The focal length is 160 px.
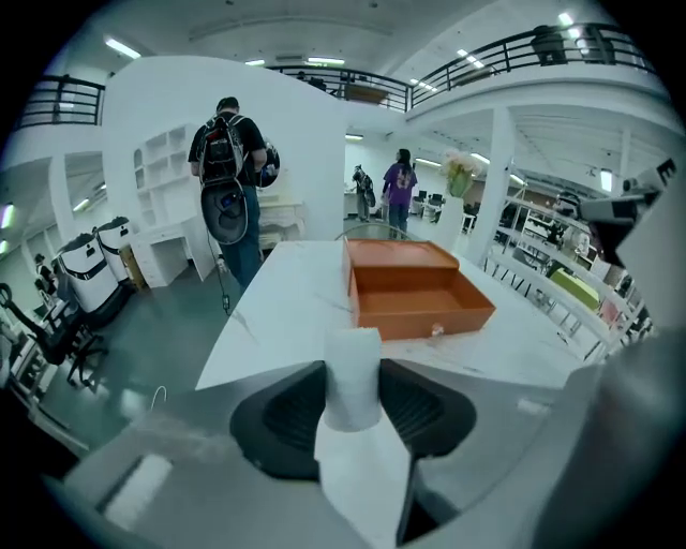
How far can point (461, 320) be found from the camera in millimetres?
225

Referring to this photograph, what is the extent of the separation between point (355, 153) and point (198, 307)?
15.692 ft

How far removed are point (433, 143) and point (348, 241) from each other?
5.184 m

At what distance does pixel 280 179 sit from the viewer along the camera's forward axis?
1.726 m

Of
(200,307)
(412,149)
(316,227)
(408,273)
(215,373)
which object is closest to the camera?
(215,373)

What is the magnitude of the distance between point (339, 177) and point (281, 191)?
2.513ft

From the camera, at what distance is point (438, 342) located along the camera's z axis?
23.2 centimetres

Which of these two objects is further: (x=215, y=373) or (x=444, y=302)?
(x=444, y=302)

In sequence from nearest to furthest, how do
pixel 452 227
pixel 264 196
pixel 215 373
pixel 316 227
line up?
pixel 215 373 → pixel 452 227 → pixel 264 196 → pixel 316 227

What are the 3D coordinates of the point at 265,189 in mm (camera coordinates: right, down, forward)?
(-1015, -1117, 1726)

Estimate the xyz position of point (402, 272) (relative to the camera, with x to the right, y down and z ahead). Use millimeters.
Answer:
(108, -13, 307)

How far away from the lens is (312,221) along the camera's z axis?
6.956 ft

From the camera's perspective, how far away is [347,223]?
399.3 cm

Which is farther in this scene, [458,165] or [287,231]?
[287,231]

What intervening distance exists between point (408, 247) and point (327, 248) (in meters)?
0.265

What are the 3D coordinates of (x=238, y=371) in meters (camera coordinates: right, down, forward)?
(-0.150, 0.127, 0.180)

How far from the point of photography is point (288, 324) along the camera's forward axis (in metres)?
0.259

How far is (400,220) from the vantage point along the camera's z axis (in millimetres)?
2590

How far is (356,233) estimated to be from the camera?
10.754 feet

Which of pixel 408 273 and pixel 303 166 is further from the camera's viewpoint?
pixel 303 166

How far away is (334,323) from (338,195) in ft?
7.041

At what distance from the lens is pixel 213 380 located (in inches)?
6.38

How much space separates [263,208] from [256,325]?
67.53 inches
